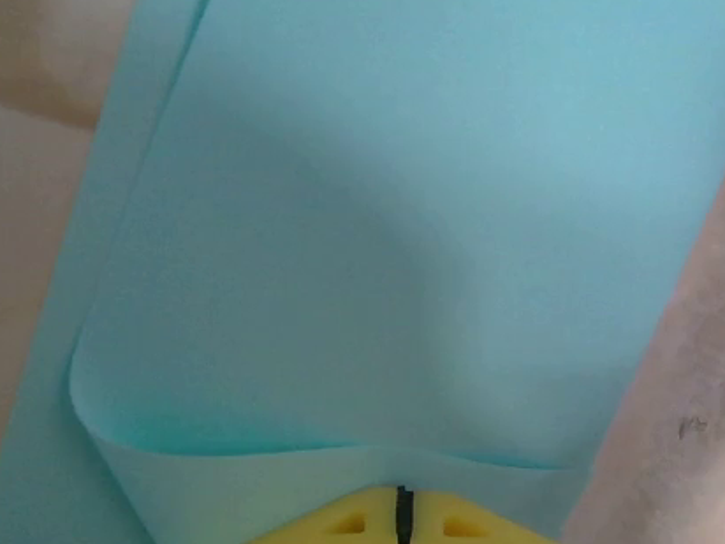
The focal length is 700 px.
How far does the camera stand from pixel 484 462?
0.104 m

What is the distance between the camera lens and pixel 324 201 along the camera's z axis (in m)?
0.072

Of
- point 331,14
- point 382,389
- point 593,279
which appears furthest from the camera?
point 593,279

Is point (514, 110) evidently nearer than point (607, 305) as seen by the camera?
Yes

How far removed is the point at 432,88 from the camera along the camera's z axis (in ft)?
0.249

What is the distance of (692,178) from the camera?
0.117m

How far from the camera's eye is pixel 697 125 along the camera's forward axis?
112mm

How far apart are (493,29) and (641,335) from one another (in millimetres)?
69

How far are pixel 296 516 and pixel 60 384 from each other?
0.035 metres

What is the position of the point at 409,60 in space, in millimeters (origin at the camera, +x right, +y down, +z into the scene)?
(5, -22, 73)

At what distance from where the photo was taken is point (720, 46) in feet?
0.354

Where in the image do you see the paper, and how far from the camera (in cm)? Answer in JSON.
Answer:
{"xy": [446, 111], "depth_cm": 7.8}

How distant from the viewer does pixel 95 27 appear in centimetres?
5.4

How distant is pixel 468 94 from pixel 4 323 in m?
0.053

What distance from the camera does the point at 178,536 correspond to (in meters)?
0.074

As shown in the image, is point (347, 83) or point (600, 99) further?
point (600, 99)

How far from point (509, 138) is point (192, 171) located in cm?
4.1

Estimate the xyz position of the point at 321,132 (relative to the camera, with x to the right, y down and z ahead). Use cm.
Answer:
(-0.4, -1.4, 6.9)
